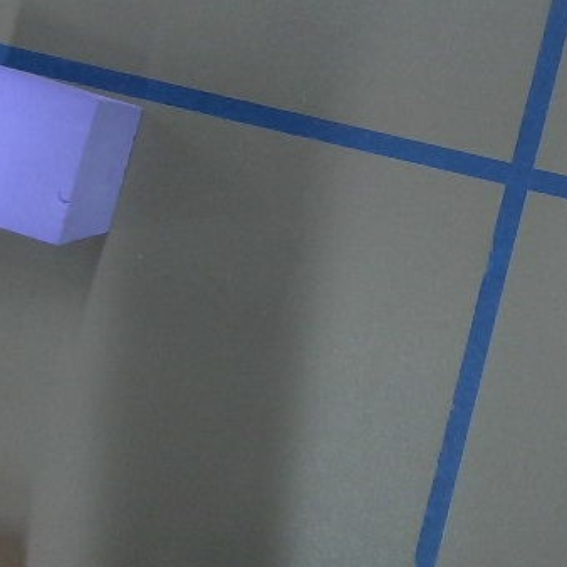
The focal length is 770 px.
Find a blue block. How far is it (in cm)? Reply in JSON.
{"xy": [27, 151], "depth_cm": 30.1}
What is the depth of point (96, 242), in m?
0.361
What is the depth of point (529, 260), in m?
0.351
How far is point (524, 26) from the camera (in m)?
0.349
